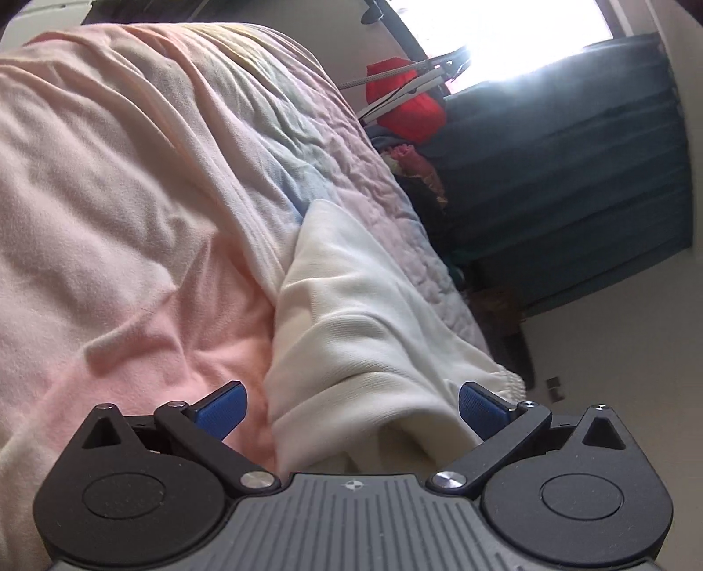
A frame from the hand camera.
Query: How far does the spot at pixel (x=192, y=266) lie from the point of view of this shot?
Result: 0.179 metres or so.
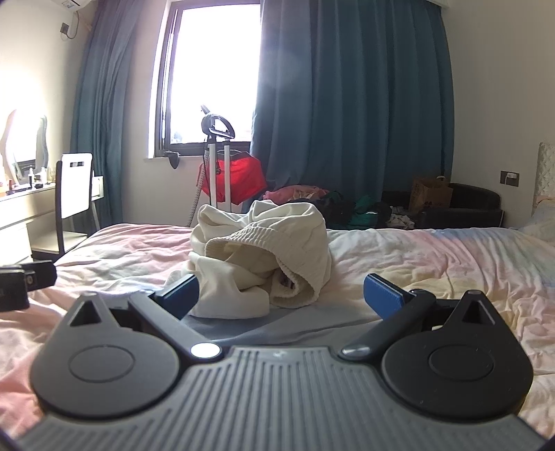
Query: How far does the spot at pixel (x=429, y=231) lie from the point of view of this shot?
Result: 0.779 metres or so.
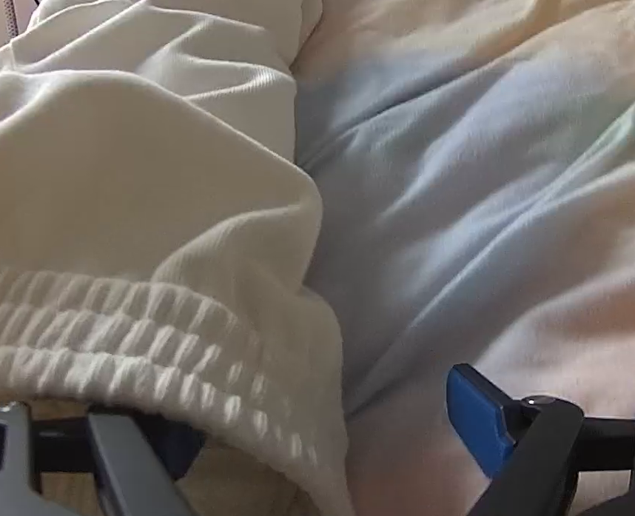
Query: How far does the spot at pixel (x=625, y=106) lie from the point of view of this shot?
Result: 0.228 metres or so.
